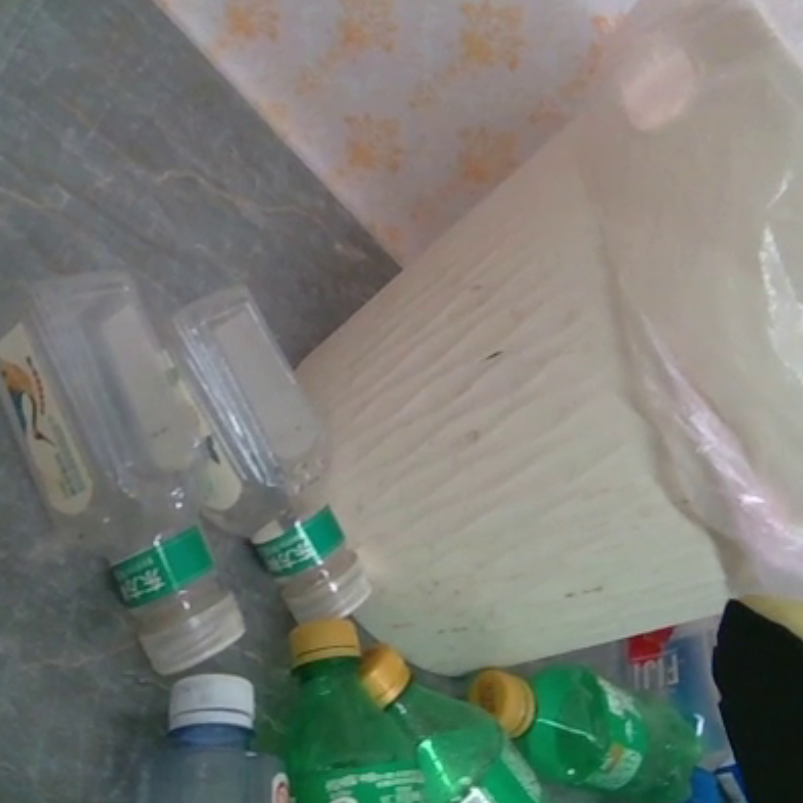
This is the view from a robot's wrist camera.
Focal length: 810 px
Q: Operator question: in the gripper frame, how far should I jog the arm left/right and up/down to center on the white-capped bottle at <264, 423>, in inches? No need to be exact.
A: left: 1 inch, down: 5 inches
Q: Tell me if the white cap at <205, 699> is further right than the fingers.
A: nope
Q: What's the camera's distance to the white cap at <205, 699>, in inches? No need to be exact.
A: 12 inches
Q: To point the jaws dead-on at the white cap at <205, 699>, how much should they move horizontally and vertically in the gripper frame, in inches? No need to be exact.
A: left: 2 inches, down: 7 inches
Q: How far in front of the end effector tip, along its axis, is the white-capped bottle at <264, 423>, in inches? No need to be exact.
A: 10 inches
